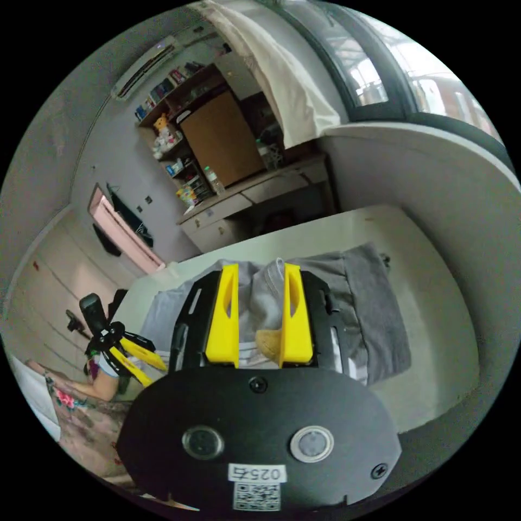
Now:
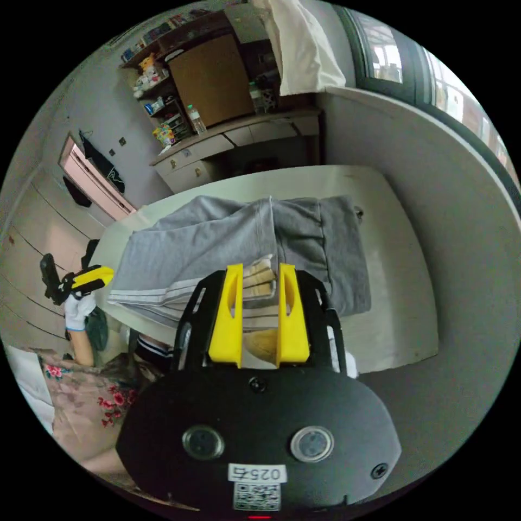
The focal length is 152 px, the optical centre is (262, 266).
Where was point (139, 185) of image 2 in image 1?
[167, 242]
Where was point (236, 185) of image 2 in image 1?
[258, 246]
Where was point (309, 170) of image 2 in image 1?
[328, 222]
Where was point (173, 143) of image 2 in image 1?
[196, 203]
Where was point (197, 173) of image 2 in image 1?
[221, 231]
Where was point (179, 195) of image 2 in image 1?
[206, 256]
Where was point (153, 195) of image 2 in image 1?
[180, 252]
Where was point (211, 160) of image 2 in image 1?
[233, 218]
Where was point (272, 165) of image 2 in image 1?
[290, 217]
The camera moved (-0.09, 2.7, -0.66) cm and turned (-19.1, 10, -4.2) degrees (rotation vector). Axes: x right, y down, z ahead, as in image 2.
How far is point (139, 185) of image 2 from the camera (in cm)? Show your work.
In image 1: (167, 242)
Lens distortion: too large to triangulate
Estimated depth: about 166.1 cm
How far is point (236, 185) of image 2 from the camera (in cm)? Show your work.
In image 1: (258, 246)
Lens distortion: too large to triangulate
Estimated depth: about 35.8 cm
